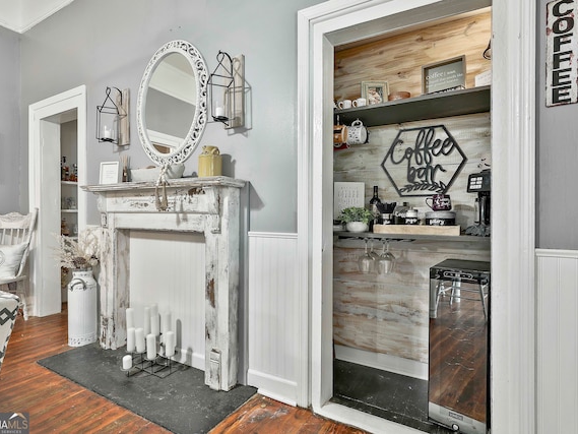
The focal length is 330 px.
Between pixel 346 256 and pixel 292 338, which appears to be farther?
pixel 346 256

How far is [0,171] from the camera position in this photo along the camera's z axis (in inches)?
135

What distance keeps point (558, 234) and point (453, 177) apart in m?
0.92

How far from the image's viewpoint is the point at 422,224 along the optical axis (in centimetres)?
196

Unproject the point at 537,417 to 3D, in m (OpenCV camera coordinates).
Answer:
(0.99, 0.80, 1.32)

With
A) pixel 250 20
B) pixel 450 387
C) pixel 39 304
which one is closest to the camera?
pixel 450 387

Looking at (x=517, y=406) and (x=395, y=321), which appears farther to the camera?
(x=395, y=321)

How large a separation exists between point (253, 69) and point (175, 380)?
198 cm

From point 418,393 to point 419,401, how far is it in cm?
10

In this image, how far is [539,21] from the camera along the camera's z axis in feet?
4.29

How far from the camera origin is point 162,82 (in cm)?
241

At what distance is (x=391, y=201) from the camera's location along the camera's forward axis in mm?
2378

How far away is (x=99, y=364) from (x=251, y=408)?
118 centimetres

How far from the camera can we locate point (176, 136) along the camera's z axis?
7.64 ft

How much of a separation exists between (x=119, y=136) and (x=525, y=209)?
2.72 meters

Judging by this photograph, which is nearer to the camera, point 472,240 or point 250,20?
point 472,240

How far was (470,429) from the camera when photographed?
5.25 feet

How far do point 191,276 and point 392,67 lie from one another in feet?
6.78

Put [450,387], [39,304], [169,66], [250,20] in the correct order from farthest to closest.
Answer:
[39,304] → [169,66] → [250,20] → [450,387]

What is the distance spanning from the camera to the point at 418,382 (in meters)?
2.17

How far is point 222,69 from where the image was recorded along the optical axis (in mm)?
2116

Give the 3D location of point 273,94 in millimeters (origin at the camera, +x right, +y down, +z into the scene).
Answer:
(-90, -724, 1942)

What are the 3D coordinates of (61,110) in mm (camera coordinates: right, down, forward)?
(-2142, -1004, 3108)
